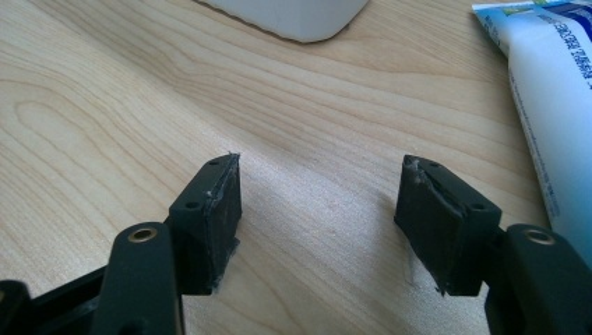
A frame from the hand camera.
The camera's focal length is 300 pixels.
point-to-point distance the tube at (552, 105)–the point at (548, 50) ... 2.5 cm
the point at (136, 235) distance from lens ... 6.3 cm
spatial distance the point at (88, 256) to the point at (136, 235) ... 5.5 cm
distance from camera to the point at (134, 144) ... 12.2 cm
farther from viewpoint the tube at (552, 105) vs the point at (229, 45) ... the point at (229, 45)
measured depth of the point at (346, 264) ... 9.9 cm
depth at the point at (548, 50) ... 11.2 cm
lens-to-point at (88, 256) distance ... 10.1 cm
